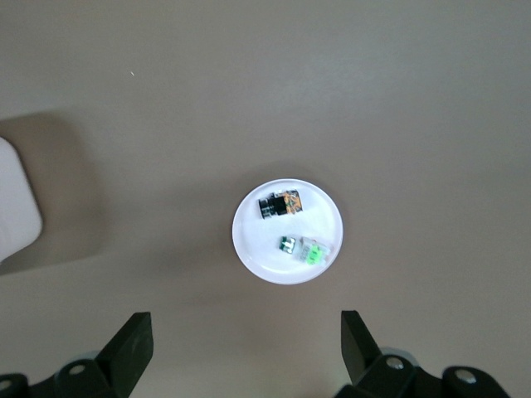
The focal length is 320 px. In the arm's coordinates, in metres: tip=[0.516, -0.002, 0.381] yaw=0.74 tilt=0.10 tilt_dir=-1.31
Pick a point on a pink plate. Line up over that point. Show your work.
Pink plate: at (248, 249)
Spot straight below the gripper: (269, 190)
Gap right in the image ≈ -0.036 m
Gap up in the image ≈ -0.102 m
Image right, in the arm's axes = (cos(yaw), sin(yaw)) = (cos(0.74), sin(0.74)) = (0.738, 0.674)
Image up, in the arm's axes = (-sin(yaw), cos(yaw)) = (-0.674, 0.738)
Move = gap right × image right + gap up × image up = -0.036 × (0.738, 0.674) + (-0.102) × (-0.674, 0.738) = (0.042, -0.100) m
New position = tip + move = (0.516, -0.002) + (0.042, -0.100) = (0.558, -0.102) m
Length of the move = √(0.042² + (-0.100)²) = 0.108 m
Lined up before moving (within 0.02 m)? 0.108 ≥ 0.02, so no
